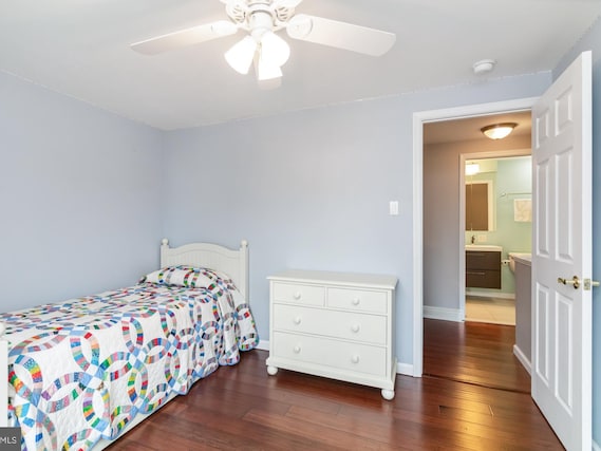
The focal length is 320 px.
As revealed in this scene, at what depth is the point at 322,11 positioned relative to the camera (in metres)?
1.56

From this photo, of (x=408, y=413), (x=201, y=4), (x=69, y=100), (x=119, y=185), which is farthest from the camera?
(x=119, y=185)

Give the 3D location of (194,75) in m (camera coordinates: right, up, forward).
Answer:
(-0.75, 1.06, 2.20)

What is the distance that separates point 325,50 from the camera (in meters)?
1.91

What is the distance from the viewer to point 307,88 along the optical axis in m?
2.46

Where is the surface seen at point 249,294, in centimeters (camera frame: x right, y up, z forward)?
(-51, -69, 313)

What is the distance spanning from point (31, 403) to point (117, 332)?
51cm

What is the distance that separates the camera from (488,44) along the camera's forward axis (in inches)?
75.7

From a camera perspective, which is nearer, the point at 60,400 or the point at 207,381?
the point at 60,400

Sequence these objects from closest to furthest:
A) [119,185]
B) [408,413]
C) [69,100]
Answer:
[408,413] → [69,100] → [119,185]

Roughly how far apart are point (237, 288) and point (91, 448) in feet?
5.34

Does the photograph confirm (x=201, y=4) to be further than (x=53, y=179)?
No

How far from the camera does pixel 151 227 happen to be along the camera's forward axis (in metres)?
3.31

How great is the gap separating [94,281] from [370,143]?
268 cm

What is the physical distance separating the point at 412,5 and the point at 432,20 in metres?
0.19

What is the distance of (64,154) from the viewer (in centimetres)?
245

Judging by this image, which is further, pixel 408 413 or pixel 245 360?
pixel 245 360

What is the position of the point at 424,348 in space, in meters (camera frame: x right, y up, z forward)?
(1.22, -1.22, 3.19)

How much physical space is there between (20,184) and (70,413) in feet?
5.30

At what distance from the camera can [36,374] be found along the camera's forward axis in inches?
56.0

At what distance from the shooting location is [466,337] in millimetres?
3509

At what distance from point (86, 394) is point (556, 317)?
8.64 ft

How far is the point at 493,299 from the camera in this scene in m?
5.30
